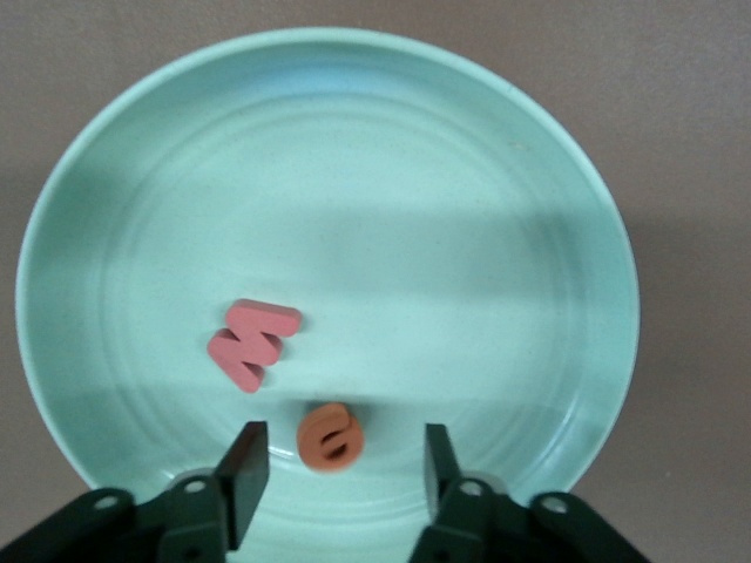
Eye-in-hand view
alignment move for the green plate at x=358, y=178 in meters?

right 0.004, then up 0.095

